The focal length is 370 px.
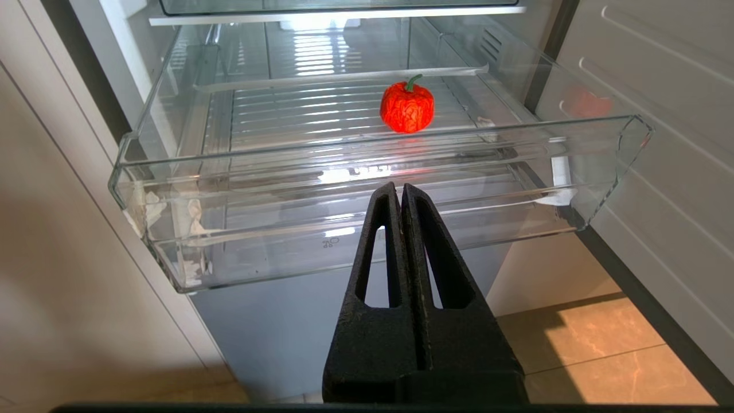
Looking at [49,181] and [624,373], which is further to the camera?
[624,373]

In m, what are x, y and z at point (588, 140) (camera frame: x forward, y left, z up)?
(0.359, -0.214, 0.063)

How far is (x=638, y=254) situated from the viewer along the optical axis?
0.38 meters

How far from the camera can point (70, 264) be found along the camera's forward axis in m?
0.65

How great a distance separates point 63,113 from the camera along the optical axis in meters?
0.47

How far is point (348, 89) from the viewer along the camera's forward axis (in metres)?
0.58

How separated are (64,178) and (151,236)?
1.159ft

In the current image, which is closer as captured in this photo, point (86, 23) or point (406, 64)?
point (86, 23)

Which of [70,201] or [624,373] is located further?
[624,373]

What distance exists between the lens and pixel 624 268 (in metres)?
0.40

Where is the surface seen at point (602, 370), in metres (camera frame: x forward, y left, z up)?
(1.123, -0.717, -0.509)

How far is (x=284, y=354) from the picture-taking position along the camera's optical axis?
0.86 m

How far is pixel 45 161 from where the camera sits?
0.51 metres

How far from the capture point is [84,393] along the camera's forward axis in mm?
982

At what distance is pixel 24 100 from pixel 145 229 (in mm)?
322

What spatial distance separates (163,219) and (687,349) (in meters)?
0.49

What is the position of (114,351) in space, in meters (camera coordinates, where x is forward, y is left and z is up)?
(0.864, 0.602, -0.347)

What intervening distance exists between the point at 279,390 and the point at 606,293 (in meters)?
1.06

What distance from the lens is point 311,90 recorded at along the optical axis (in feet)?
1.85

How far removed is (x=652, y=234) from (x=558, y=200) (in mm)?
101

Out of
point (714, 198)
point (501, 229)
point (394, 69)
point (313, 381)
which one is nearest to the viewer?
point (714, 198)

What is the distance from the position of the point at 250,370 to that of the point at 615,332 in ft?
3.76

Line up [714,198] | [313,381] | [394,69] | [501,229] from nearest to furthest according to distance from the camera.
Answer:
1. [714,198]
2. [501,229]
3. [394,69]
4. [313,381]
